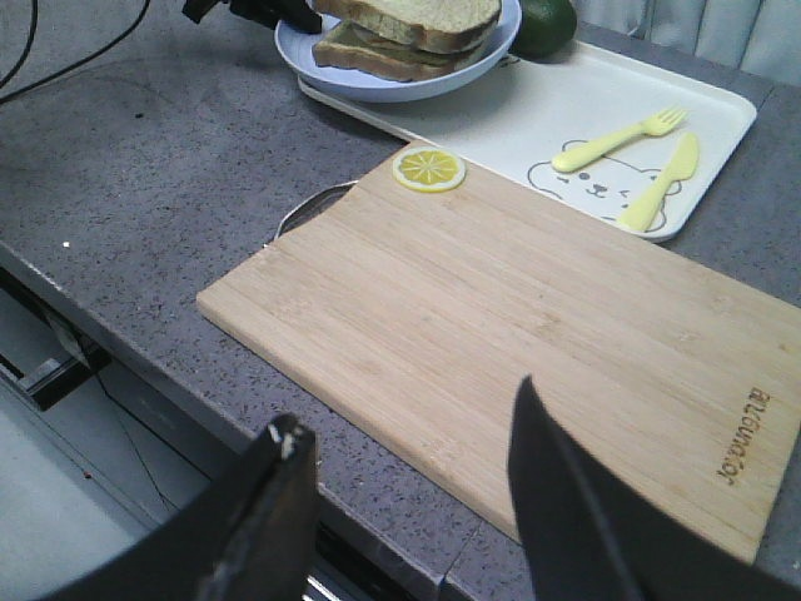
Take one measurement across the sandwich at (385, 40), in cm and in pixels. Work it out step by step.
Real size ~ 15.1 cm
Edges: (321, 40), (486, 40)
Size in the image = 486 - 321 = 165 px
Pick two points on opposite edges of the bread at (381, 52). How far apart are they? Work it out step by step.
Real size ~ 13.6 cm
Edges: (319, 41), (463, 67)
Size in the image = sqrt((463 - 319)**2 + (67 - 41)**2) = 146 px
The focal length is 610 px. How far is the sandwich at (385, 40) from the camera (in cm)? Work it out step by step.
Distance = focal length * real size / size in the image = 610 * 15.1 / 165 = 55.8 cm
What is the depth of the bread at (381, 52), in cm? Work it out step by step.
Distance = focal length * real size / size in the image = 610 * 13.6 / 146 = 56.8 cm
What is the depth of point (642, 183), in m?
0.511
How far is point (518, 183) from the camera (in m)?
0.481
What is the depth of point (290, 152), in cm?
52.8
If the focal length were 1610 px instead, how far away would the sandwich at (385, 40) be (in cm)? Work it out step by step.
Distance = focal length * real size / size in the image = 1610 * 15.1 / 165 = 147.3 cm
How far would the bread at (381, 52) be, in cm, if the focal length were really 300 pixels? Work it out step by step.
Distance = focal length * real size / size in the image = 300 * 13.6 / 146 = 27.9 cm
